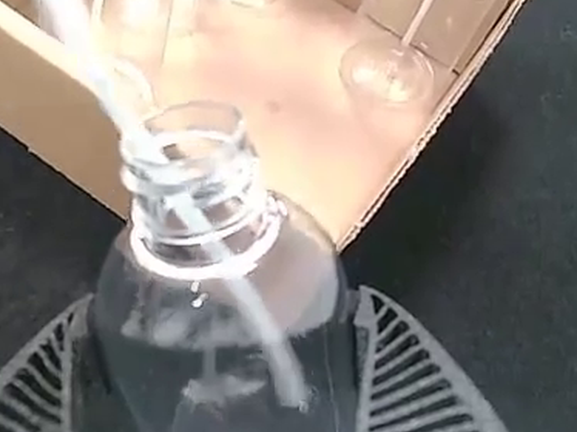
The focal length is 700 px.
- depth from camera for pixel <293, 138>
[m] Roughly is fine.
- 0.25 m.
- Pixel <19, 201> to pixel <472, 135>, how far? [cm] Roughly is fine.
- 17 cm.
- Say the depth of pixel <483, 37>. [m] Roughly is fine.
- 0.27 m.
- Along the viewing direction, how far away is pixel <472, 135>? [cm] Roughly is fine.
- 28 cm.
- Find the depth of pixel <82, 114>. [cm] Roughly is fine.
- 19 cm.
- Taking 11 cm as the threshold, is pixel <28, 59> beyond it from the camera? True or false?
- True.
